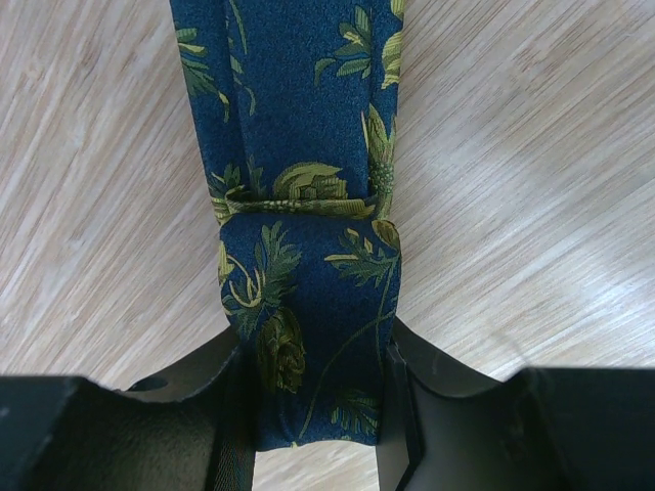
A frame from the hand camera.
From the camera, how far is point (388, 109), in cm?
~10.4 centimetres
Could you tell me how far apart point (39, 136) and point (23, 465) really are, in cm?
~13.0 centimetres
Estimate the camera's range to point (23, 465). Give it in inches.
~1.1 inches
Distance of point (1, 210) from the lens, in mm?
~141 millimetres
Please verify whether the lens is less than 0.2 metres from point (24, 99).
Yep
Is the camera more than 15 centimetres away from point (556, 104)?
Nope
